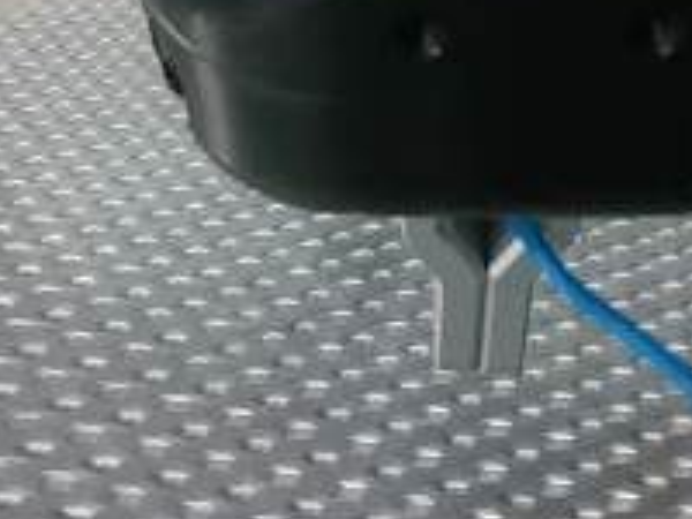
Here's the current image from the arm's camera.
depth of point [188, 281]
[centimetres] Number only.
38.2
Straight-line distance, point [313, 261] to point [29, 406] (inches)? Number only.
4.7
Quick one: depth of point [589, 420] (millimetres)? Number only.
341
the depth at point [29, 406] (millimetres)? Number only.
324
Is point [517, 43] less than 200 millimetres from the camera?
yes
